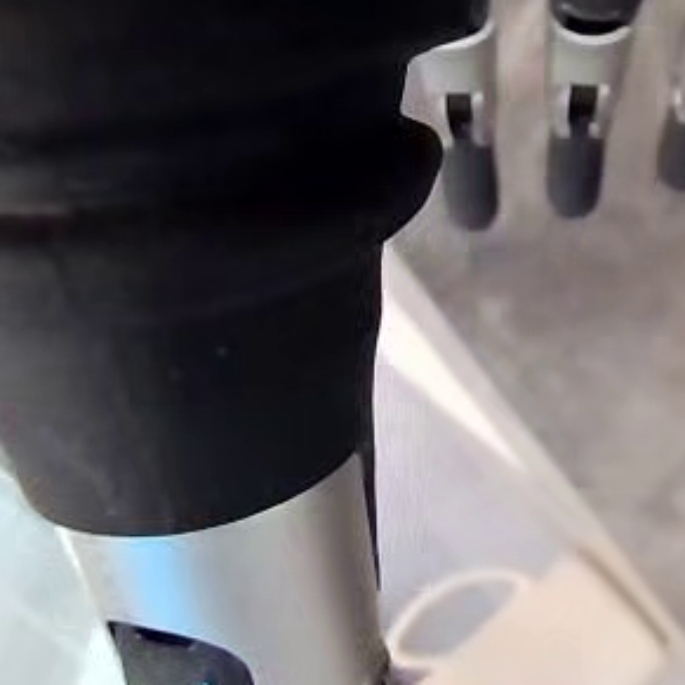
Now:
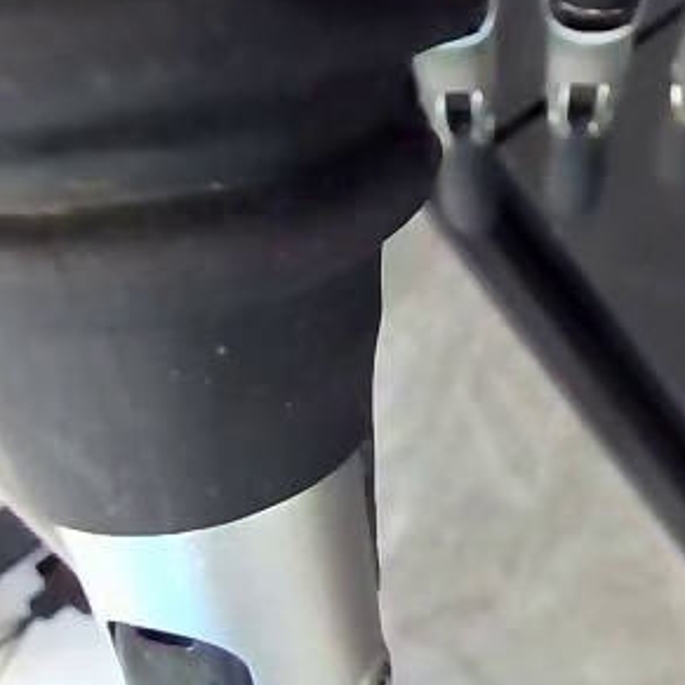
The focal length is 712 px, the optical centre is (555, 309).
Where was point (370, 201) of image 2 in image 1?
on the gripper
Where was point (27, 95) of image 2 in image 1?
on the gripper
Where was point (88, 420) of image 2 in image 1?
on the gripper
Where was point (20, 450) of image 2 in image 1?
on the gripper
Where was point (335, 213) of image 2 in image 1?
on the gripper
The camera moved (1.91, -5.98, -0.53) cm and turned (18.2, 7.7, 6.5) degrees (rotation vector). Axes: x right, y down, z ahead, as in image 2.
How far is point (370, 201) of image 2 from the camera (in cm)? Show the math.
In image 1: it moves with the camera, so can't triangulate
Depth by eye ~ 6.0 cm
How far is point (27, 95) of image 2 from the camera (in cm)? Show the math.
In image 1: it moves with the camera, so can't triangulate
Depth by eye ~ 4.4 cm
